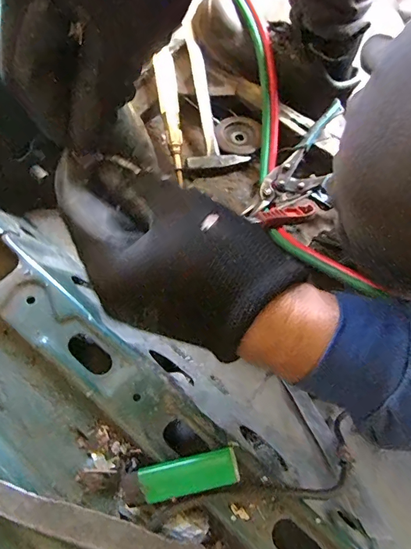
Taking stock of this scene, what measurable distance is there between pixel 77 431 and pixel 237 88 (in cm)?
60.5

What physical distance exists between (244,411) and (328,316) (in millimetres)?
220

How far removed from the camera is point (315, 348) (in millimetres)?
196

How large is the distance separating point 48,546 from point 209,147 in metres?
0.595

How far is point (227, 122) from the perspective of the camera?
72.6 centimetres

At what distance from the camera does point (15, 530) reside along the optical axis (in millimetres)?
287

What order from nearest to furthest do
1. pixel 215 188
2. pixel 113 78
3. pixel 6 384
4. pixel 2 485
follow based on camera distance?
pixel 113 78 → pixel 2 485 → pixel 6 384 → pixel 215 188

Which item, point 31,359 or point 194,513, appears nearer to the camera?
point 194,513

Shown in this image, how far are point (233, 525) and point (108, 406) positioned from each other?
0.118 meters

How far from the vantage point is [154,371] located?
0.318 metres

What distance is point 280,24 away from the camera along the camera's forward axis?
678mm

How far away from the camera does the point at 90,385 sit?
31.2 centimetres

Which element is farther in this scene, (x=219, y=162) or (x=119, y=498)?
(x=219, y=162)

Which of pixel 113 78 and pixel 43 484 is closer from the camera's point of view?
pixel 113 78

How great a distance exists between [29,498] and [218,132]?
2.021 feet

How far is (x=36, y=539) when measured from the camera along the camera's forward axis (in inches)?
11.21

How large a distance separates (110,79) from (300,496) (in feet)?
0.956

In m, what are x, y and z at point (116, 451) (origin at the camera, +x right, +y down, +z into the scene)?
(-0.065, 0.129, 0.302)

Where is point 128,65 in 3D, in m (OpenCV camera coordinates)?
(-0.042, -0.113, 0.225)

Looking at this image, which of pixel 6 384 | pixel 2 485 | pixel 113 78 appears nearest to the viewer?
pixel 113 78

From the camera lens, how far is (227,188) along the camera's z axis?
27.42 inches

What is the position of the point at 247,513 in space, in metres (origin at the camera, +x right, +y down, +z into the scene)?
(0.028, 0.161, 0.278)

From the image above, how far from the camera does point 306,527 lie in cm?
28.3
